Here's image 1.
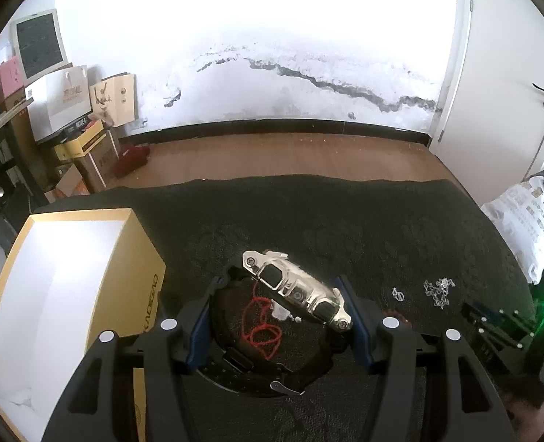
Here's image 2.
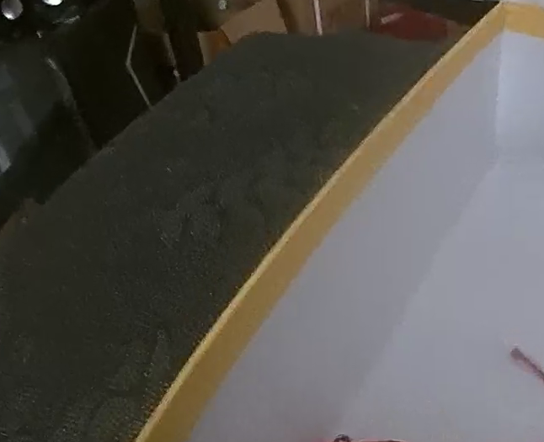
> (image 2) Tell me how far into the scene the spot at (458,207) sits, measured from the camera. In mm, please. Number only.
251
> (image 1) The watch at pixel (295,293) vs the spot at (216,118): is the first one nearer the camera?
Yes
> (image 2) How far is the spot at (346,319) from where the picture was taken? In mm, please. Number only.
173
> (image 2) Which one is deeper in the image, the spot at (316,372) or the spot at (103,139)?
spot at (103,139)
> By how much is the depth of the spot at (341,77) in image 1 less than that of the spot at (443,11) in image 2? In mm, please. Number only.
294
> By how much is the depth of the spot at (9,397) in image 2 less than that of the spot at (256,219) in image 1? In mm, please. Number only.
85
